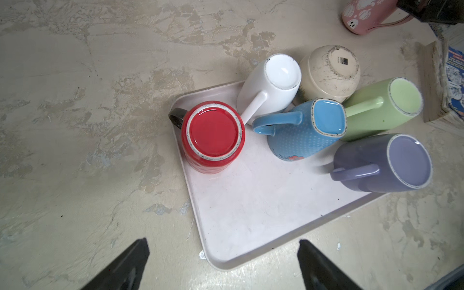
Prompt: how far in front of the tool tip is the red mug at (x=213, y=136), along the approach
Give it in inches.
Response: I'd say 4.3 in.

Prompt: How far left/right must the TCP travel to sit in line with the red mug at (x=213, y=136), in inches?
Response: Estimate: 0.5 in left.

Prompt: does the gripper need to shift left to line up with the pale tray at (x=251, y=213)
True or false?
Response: false

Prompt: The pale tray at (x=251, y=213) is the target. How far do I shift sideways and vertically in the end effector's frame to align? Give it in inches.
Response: Shift 1.7 in right and 5.1 in down.

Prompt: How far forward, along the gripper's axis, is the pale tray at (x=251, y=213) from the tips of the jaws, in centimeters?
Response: Looks like 12.3 cm.

